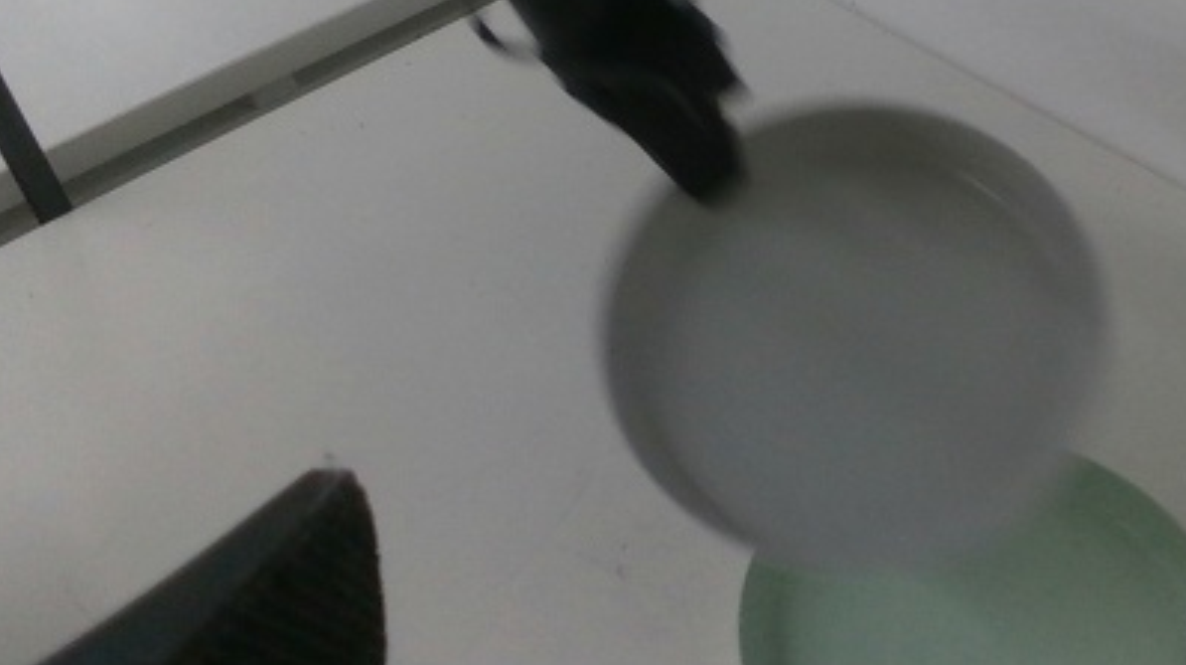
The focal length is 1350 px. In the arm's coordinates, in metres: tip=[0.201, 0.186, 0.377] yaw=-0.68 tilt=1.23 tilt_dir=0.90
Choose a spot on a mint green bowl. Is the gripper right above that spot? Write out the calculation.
Mint green bowl: pixel (1023, 633)
Spot straight below the gripper: below the picture
Offset right in the picture ~ 0.096 m
Offset up in the picture ~ 0.220 m
Picture right, in the arm's axes = (cos(yaw), sin(yaw)) = (cos(-0.68), sin(-0.68)) = (0.778, -0.629)
Picture up, in the arm's axes = (-sin(yaw), cos(yaw)) = (0.629, 0.778)
Move = offset right * picture right + offset up * picture up = 0.096 * (0.778, -0.629) + 0.220 * (0.629, 0.778) = (0.213, 0.111) m
Goal = tip + move = (0.201, 0.186) + (0.213, 0.111) = (0.414, 0.297) m
Length of the move = sqrt(0.213**2 + 0.111**2) = 0.240 m
Lined up (within 0.02 m)? 0.240 >= 0.02, so no
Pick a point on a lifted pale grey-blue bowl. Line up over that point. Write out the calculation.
Lifted pale grey-blue bowl: pixel (859, 335)
Spot straight below the gripper: below the picture
Offset right in the picture ~ 0.030 m
Offset up in the picture ~ 0.238 m
Picture right, in the arm's axes = (cos(yaw), sin(yaw)) = (cos(-0.68), sin(-0.68)) = (0.778, -0.629)
Picture up, in the arm's axes = (-sin(yaw), cos(yaw)) = (0.629, 0.778)
Move = offset right * picture right + offset up * picture up = 0.030 * (0.778, -0.629) + 0.238 * (0.629, 0.778) = (0.173, 0.166) m
Goal = tip + move = (0.201, 0.186) + (0.173, 0.166) = (0.374, 0.352) m
Length of the move = sqrt(0.173**2 + 0.166**2) = 0.240 m
Lined up before the move (within 0.02 m)? 0.240 >= 0.02, so no
